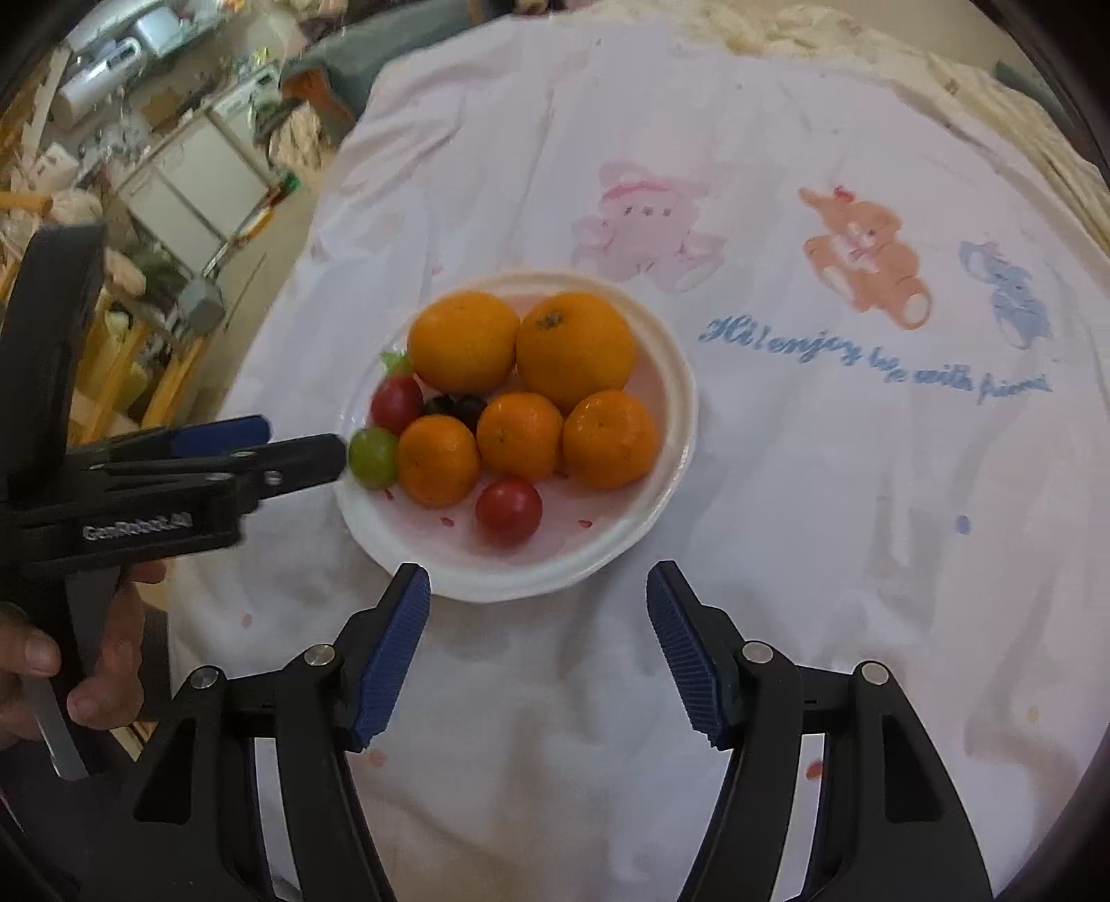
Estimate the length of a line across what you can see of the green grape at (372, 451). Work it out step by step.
Physical size ≈ 3.4 cm
Opposite edges: (372, 426), (372, 490)
Apparent size = 490 − 426 = 64 px
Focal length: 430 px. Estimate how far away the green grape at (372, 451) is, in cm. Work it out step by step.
Distance from the camera = focal length × physical size / apparent size = 430 × 3.4 / 64 = 22.8 cm
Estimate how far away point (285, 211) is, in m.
1.663
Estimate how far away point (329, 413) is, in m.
0.257
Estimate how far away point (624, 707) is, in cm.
15.8
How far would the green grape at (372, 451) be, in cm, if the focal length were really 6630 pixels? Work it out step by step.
Distance from the camera = focal length × physical size / apparent size = 6630 × 3.4 / 64 = 352.2 cm
